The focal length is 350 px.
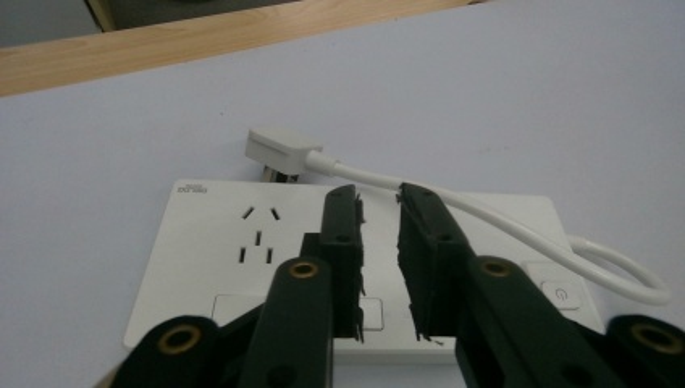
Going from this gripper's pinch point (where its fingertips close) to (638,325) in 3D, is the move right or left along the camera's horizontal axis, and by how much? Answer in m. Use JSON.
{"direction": "right", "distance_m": 0.042}

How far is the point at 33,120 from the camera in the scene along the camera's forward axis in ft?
0.767

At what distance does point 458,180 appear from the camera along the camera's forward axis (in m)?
0.238

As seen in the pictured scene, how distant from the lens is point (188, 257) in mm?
164

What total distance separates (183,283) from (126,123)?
144mm

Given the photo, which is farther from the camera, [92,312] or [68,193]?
[68,193]

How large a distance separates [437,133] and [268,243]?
156 mm

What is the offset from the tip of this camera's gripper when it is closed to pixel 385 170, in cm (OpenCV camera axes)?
(1.9, -2.3, 12.4)

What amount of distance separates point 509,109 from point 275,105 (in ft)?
0.618

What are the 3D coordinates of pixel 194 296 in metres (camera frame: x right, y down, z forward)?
(-0.065, 0.045, 0.154)

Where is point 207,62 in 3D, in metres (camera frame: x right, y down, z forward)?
(-0.110, -0.107, 0.284)

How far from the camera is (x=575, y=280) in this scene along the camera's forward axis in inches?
6.86

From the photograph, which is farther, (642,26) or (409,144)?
(642,26)

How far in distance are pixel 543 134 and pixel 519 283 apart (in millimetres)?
247

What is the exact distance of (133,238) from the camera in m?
0.193

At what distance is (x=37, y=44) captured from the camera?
1.016ft

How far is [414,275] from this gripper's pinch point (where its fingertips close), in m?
0.029

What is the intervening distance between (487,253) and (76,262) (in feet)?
0.700

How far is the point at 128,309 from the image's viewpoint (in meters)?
0.172

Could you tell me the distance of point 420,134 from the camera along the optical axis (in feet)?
0.851

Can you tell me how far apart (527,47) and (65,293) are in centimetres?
41.1

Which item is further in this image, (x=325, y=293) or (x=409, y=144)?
(x=409, y=144)

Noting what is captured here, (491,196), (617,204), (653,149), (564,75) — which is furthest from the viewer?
(564,75)

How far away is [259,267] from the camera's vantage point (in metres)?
0.164

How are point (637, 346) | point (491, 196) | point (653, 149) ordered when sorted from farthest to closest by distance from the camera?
point (653, 149)
point (491, 196)
point (637, 346)

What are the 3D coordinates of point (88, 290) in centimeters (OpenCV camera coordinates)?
(-12.8, 4.8, 17.5)

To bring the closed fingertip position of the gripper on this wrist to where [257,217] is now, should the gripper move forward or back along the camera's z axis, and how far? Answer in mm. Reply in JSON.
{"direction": "forward", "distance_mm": 65}
